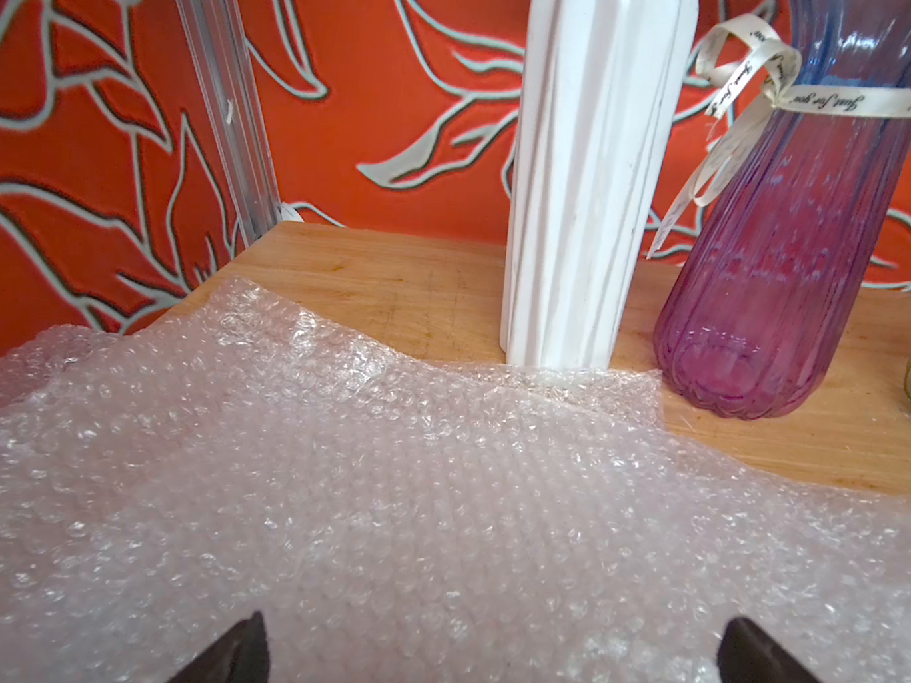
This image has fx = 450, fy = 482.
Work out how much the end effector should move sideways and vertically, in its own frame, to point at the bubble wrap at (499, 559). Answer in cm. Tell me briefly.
You'd move 0.2 centimeters right and 5.7 centimeters down.
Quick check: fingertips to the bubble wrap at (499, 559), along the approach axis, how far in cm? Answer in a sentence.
The forward distance from the fingertips along the gripper's axis to the bubble wrap at (499, 559) is 7.5 centimeters.
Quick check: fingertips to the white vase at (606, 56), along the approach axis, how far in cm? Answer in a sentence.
The forward distance from the fingertips along the gripper's axis to the white vase at (606, 56) is 17.2 centimeters.
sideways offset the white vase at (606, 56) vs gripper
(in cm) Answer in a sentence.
With respect to the gripper tips, the lateral displacement of the white vase at (606, 56) is 4.8 centimeters right.
